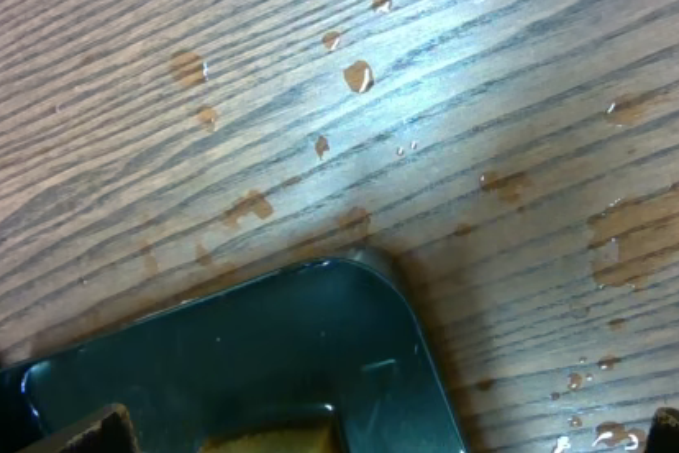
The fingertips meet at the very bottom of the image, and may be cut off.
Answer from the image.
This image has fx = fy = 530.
The TCP must translate sideways to align with the black tray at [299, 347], by 0.034 m to the left.
To be level with the black tray, the gripper must still advance 0.097 m.
